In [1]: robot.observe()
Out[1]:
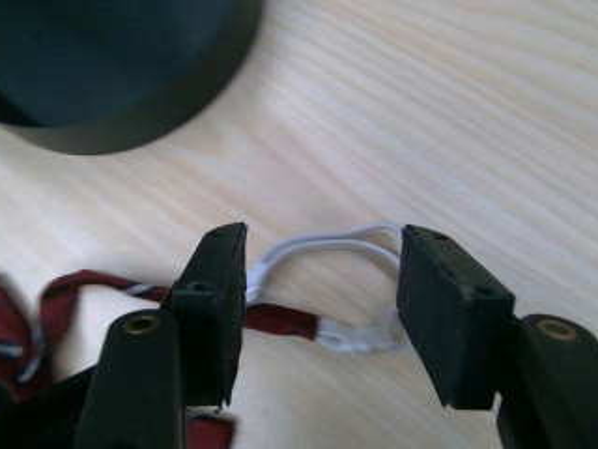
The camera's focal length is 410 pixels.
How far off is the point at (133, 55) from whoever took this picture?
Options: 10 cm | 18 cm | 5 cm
18 cm
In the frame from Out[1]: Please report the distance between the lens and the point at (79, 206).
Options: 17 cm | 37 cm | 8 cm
17 cm
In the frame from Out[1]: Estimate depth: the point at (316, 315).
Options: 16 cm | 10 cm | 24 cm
16 cm
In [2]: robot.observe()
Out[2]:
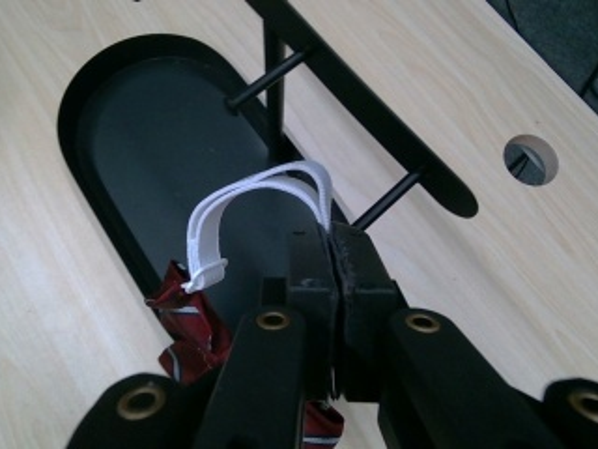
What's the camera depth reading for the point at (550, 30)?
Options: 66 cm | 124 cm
124 cm
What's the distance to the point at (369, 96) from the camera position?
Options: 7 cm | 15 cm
15 cm
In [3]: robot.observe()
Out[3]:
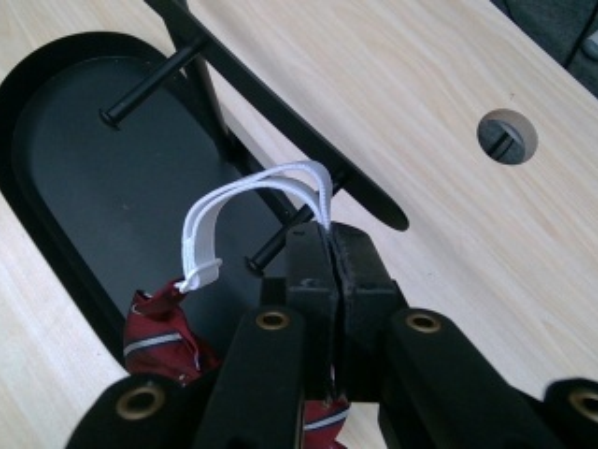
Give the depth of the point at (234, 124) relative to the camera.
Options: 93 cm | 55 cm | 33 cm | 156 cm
33 cm
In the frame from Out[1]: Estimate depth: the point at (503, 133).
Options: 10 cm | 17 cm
17 cm
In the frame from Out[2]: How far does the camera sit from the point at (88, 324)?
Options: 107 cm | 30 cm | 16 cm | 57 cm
30 cm
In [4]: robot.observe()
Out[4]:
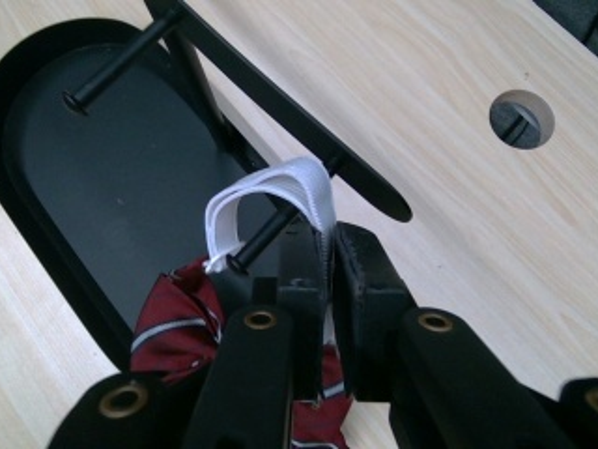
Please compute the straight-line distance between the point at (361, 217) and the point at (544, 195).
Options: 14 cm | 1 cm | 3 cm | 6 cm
14 cm
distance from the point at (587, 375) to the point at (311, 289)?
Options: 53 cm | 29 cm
29 cm
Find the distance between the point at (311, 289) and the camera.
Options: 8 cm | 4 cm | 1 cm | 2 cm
8 cm
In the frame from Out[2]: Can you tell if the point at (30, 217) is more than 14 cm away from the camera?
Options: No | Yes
Yes
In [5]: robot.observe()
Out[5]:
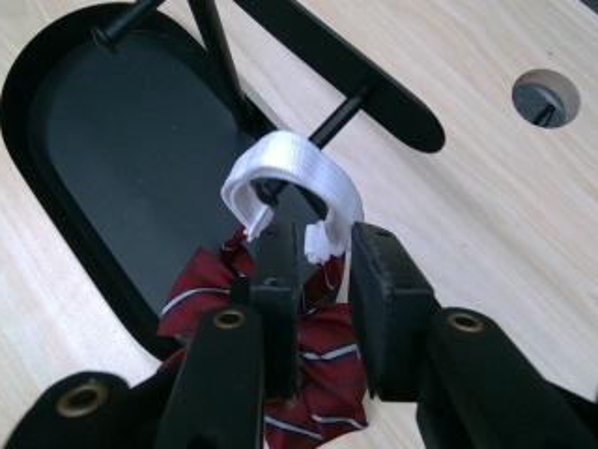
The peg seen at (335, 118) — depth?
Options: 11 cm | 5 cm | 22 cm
11 cm
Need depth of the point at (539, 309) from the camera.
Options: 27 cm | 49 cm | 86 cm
27 cm
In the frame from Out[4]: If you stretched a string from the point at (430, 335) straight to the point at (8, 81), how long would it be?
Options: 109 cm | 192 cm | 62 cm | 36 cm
36 cm
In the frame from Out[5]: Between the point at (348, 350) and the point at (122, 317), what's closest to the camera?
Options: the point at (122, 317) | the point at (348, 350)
the point at (348, 350)
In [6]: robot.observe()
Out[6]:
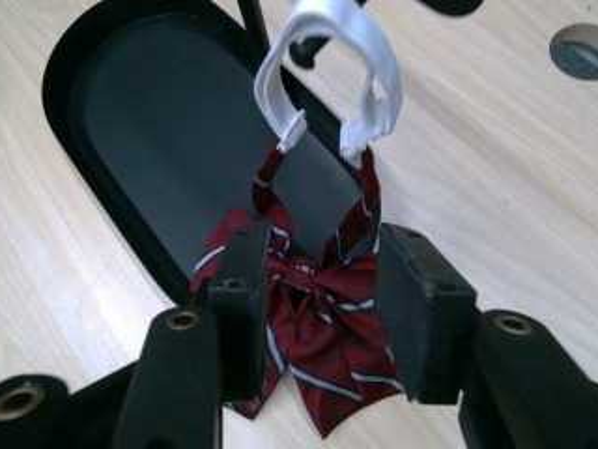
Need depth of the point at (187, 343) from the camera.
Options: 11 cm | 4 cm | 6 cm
6 cm
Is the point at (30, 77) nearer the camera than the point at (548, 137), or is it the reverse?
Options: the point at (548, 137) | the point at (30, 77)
the point at (548, 137)
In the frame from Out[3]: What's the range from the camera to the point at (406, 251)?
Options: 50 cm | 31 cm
31 cm
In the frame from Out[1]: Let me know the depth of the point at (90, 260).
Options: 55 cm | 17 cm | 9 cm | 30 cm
17 cm
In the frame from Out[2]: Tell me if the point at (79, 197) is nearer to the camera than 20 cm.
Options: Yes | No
No
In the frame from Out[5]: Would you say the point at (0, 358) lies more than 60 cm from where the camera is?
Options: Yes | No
No
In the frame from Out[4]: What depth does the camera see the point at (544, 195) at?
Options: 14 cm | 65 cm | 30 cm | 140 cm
30 cm
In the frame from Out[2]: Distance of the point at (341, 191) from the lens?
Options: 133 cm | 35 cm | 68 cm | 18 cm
35 cm
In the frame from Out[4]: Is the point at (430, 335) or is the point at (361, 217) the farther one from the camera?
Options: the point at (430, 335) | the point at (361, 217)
the point at (361, 217)
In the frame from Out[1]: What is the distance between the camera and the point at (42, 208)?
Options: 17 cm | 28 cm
17 cm
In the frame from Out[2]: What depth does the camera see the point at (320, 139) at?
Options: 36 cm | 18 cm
36 cm
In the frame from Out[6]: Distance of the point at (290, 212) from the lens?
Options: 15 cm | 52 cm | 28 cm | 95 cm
28 cm
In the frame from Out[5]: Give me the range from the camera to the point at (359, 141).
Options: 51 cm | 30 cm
30 cm
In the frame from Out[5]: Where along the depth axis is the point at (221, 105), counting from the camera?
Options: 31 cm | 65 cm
31 cm
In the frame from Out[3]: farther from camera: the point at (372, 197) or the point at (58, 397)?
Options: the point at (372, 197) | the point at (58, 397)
the point at (58, 397)
